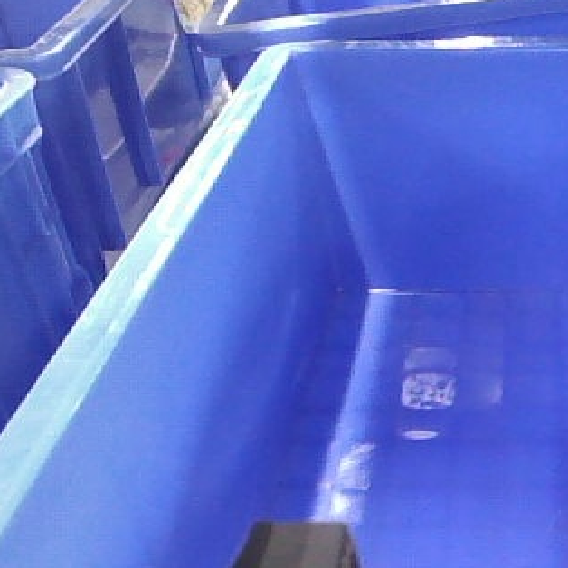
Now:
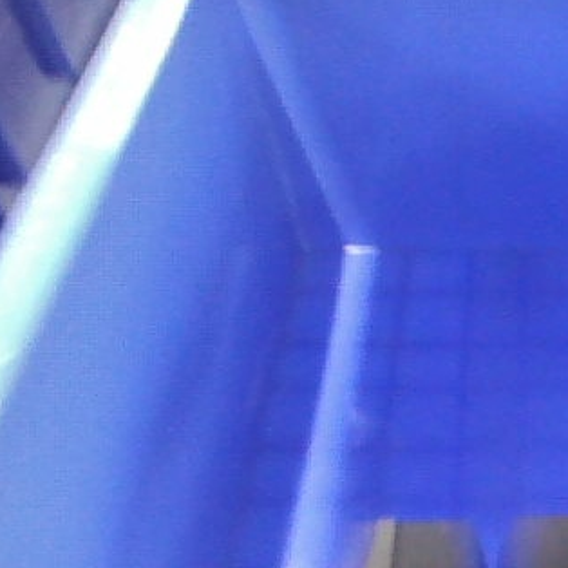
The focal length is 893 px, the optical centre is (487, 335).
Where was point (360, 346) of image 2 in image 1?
[381, 349]
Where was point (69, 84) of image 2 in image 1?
[156, 187]
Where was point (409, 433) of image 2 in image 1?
[418, 400]
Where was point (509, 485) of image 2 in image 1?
[495, 431]
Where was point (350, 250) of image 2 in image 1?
[373, 292]
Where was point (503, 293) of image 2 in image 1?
[491, 316]
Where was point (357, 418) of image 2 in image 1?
[378, 391]
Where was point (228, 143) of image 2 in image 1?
[294, 181]
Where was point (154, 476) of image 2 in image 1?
[241, 374]
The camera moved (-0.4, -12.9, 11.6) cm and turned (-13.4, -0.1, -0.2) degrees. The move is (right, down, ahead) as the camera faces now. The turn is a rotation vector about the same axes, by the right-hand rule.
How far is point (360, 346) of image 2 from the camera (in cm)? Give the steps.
Match in image 1: (381, 349)
Lens distortion: small
With the camera's turn undone = (381, 349) rotated by (13.4, 0.1, 0.2) degrees = (380, 137)
Parallax in y = 137 − 346 = -209 px
Pixels from centre = 137 − 335 = -198 px
Depth = (focal length × move down − pixels from centre × move ahead) ÷ parallax = (893 × (-12.9) − (-198) × 11.6) ÷ (-209) = (-11519.7 − (-2296.8)) ÷ (-209) = -9222.9 ÷ (-209) = 44.1 cm
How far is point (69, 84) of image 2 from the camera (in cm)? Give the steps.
Match in image 1: (156, 187)
Lens distortion: small
With the camera's turn undone = (156, 187) rotated by (13.4, 0.1, 0.2) degrees = (135, -42)
Parallax in y = -42 − 84 = -126 px
Pixels from centre = -42 − 335 = -377 px
Depth = (focal length × move down − pixels from centre × move ahead) ÷ parallax = (893 × (-12.9) − (-377) × 11.6) ÷ (-126) = (-11519.7 − (-4373.2)) ÷ (-126) = -7146.5 ÷ (-126) = 56.7 cm
